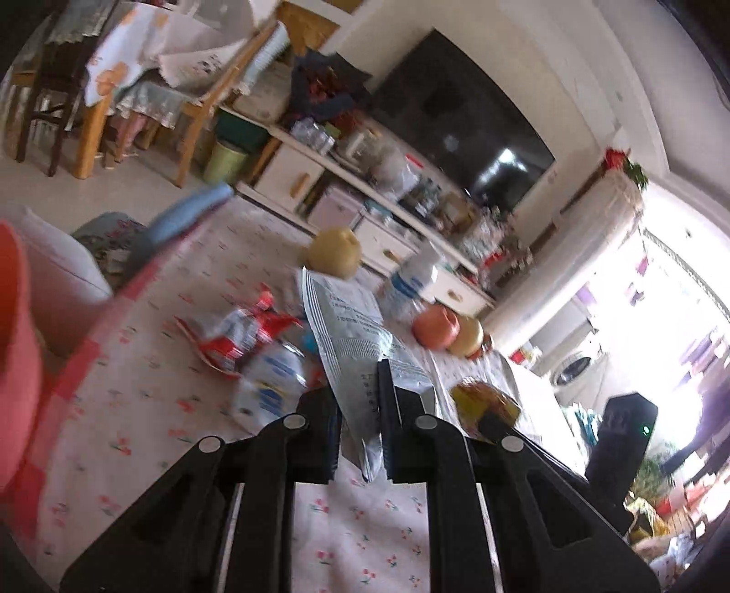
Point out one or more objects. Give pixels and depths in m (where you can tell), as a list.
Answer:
- cherry-print tablecloth [138,400]: 0.138 m
- pink bin [18,346]
- white-blue packet [269,383]: 0.211 m
- yellow bag [483,400]: 0.198 m
- silver printed wrapper [351,327]

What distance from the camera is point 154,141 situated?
1139 mm

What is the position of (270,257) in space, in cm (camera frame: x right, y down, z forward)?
(-12.4, -5.7, 36.9)

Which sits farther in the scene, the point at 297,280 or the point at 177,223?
the point at 297,280

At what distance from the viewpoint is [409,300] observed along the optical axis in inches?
17.32

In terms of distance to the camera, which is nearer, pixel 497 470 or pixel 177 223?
pixel 497 470

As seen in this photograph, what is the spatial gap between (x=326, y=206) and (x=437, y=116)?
0.846 metres

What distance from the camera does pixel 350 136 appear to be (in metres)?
1.254

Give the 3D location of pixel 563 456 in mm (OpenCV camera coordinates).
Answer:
(554, 435, 522)

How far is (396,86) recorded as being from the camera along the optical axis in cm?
120.0

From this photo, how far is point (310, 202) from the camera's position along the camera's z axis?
1.366 meters

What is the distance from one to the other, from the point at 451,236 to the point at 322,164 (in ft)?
2.999

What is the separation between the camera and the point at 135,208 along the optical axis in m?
0.807

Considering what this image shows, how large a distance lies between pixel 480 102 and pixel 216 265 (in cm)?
171.8

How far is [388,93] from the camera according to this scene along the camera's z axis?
122.6 cm

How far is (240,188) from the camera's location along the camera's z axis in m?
1.250

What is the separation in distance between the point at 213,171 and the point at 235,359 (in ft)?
4.600

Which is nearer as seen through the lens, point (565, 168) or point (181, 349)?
point (181, 349)
